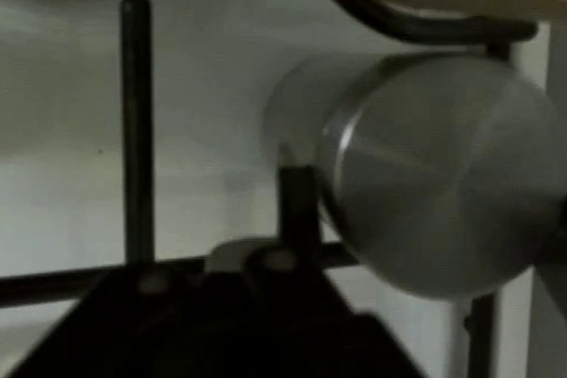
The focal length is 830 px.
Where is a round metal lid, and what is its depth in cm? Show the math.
Pixel: (440, 157)
Edge pixels: (370, 267), (519, 76)
Size in the image = sqrt((519 - 370)^2 + (267 - 76)^2) = 242 px
Physical size ≈ 4.4 cm
Distance = focal length * physical size / size in the image = 830 * 4.4 / 242 = 15.1 cm
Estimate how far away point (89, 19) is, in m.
0.22
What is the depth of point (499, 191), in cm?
15.0
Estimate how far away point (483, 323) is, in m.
0.27
